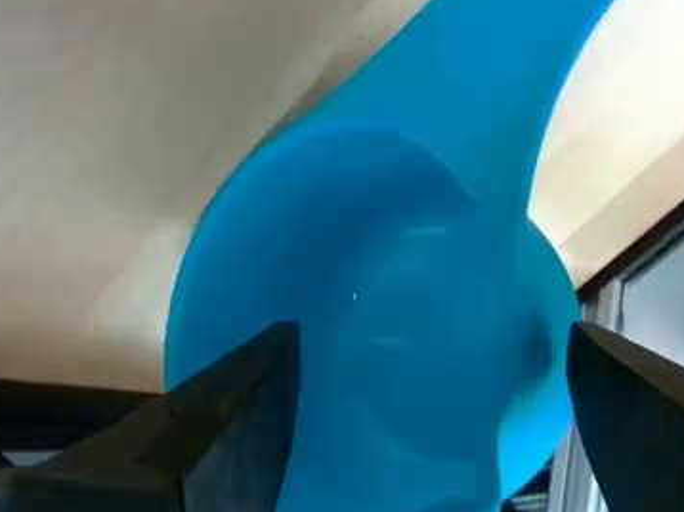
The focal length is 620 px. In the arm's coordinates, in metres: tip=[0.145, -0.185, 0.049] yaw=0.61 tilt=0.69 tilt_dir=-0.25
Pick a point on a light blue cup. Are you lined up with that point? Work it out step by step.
Light blue cup: pixel (365, 239)
Spot straight below the gripper: (345, 219)
Error right in the image ~ 0.003 m
Error up in the image ~ -0.005 m
Image right, in the arm's axes = (cos(yaw), sin(yaw)) = (cos(0.61), sin(0.61)) = (0.820, 0.573)
Image up, in the arm's axes = (-sin(yaw), cos(yaw)) = (-0.573, 0.820)
Move = error right * image right + error up * image up = 0.003 * (0.820, 0.573) + (-0.005) * (-0.573, 0.820) = (0.005, -0.002) m
Goal = tip + move = (0.145, -0.185) + (0.005, -0.002) = (0.150, -0.187) m
Length of the move = sqrt(0.005**2 + (-0.002)**2) = 0.005 m
Lined up (within 0.02 m)? 0.005 < 0.02, so yes
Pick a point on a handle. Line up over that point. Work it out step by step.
Handle: pixel (459, 85)
Spot straight below the gripper: (345, 219)
Error right in the image ~ 0.029 m
Error up in the image ~ 0.021 m
Image right, in the arm's axes = (cos(yaw), sin(yaw)) = (cos(0.61), sin(0.61)) = (0.820, 0.573)
Image up, in the arm's axes = (-sin(yaw), cos(yaw)) = (-0.573, 0.820)
Move = error right * image right + error up * image up = 0.029 * (0.820, 0.573) + 0.021 * (-0.573, 0.820) = (0.012, 0.034) m
Goal = tip + move = (0.145, -0.185) + (0.012, 0.034) = (0.157, -0.151) m
Length of the move = sqrt(0.012**2 + 0.034**2) = 0.036 m
Already lined up (within 0.02 m)? 0.036 >= 0.02, so no
